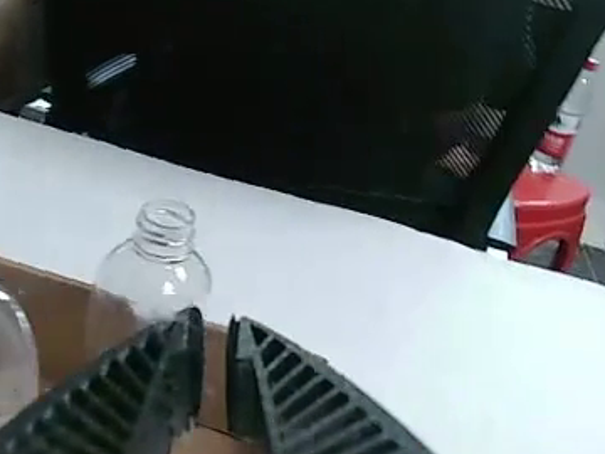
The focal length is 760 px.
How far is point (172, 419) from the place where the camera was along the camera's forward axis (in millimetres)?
125

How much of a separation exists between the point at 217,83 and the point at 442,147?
215 millimetres

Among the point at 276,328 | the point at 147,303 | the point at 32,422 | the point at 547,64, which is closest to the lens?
the point at 32,422

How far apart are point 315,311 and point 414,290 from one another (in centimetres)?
7.6

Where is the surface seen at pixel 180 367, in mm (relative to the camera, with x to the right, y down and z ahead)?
(-21, 24, 129)

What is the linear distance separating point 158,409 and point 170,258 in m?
0.13

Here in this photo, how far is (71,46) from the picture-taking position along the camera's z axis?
0.71 metres

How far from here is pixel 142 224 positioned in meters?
0.24

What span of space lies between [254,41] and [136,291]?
1.475ft

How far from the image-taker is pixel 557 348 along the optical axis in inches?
17.78

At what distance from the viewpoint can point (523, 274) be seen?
0.52m

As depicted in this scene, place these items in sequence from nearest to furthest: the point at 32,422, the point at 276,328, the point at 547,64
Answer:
the point at 32,422 < the point at 276,328 < the point at 547,64

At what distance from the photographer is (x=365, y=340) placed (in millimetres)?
409

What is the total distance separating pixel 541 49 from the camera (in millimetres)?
615

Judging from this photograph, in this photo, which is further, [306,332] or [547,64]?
[547,64]

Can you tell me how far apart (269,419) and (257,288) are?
315 millimetres

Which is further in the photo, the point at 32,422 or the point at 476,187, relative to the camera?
the point at 476,187

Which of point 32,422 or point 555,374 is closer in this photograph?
point 32,422

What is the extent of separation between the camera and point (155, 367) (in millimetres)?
120

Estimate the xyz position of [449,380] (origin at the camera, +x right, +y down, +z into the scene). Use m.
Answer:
(0.076, 0.079, 0.400)

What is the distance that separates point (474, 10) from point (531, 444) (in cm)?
35.4

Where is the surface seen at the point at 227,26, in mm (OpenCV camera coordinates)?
(-65, -175, 652)

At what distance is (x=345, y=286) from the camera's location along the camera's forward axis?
44.6 cm
